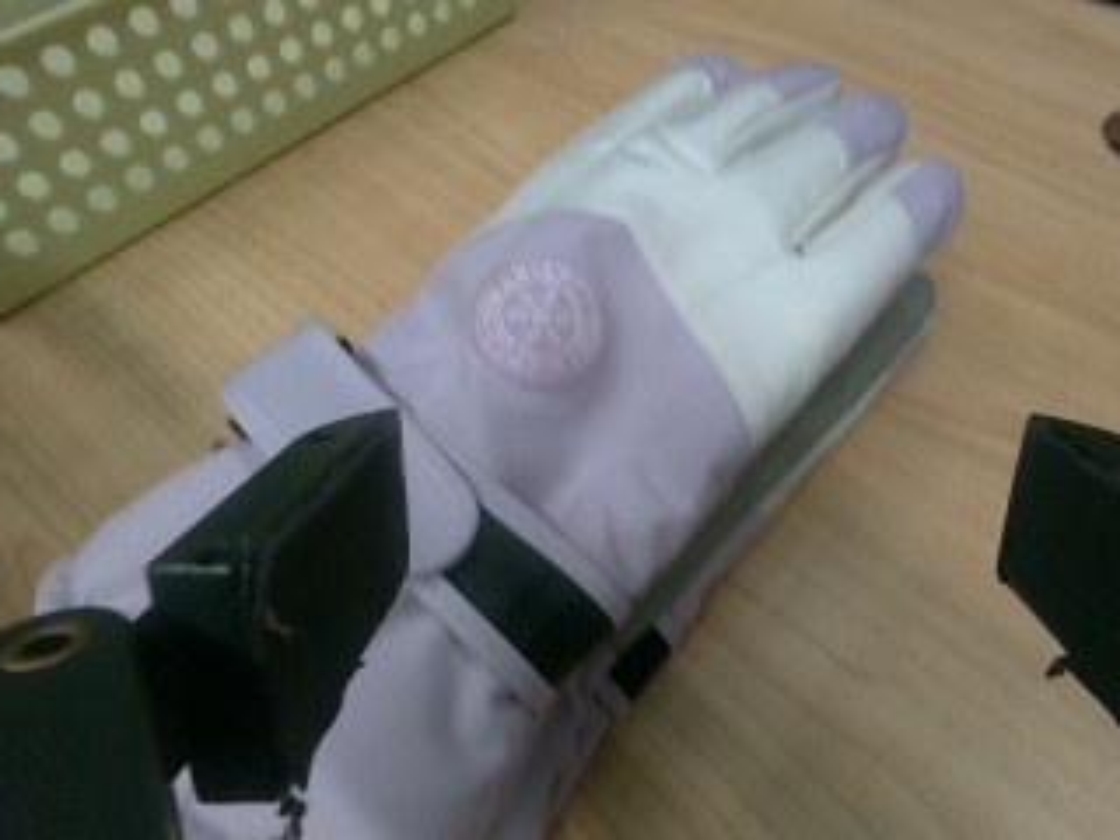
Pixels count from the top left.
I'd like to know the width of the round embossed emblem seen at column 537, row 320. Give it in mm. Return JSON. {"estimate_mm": 28}
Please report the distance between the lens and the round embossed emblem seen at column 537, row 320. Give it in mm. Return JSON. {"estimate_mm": 160}
